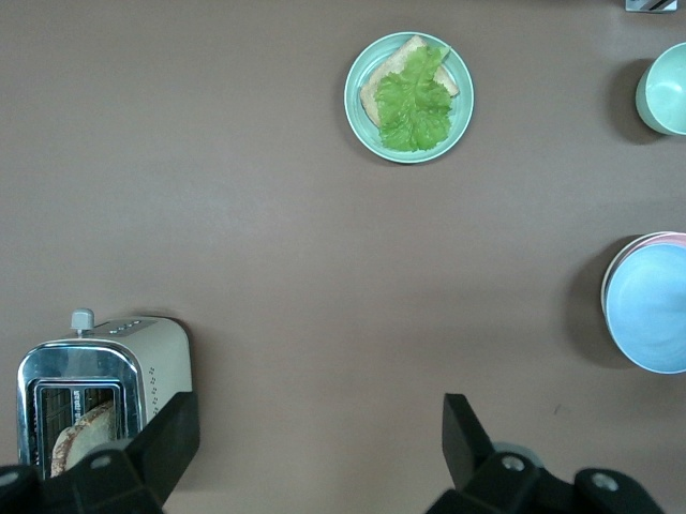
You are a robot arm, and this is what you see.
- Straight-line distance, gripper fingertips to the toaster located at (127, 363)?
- 423 millimeters
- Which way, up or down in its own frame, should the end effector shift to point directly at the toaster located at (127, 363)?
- down
